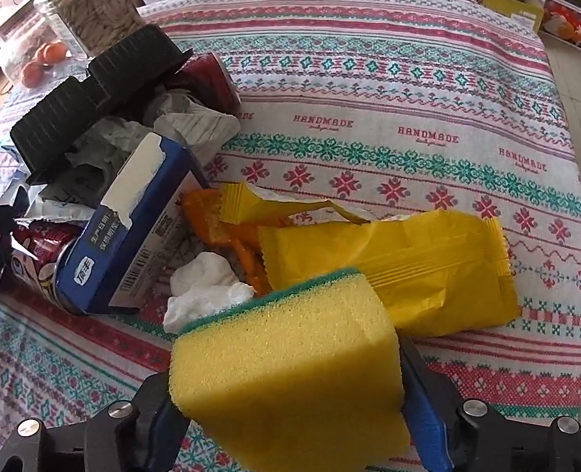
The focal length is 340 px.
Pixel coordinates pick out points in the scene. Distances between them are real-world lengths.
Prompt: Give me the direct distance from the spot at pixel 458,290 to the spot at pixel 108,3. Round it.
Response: Approx. 42 cm

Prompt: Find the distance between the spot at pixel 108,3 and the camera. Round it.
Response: Approx. 27 cm

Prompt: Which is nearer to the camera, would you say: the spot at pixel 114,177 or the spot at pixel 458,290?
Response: The spot at pixel 458,290

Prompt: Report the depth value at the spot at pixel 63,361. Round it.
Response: Approx. 17 cm

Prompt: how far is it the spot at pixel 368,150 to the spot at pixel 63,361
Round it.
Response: Approx. 24 cm

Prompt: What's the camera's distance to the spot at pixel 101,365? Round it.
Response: Approx. 17 cm

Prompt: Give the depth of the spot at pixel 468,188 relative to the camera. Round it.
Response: Approx. 18 cm

